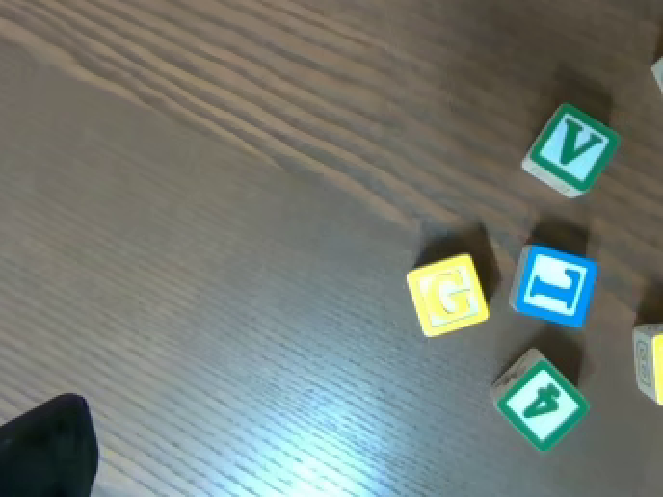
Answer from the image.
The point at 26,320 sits 34.4 cm from the camera.
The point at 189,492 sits 32.8 cm from the camera.
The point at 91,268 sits 33.7 cm from the camera.
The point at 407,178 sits 30.6 cm from the camera.
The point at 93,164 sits 33.6 cm from the camera.
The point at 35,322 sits 34.3 cm from the camera.
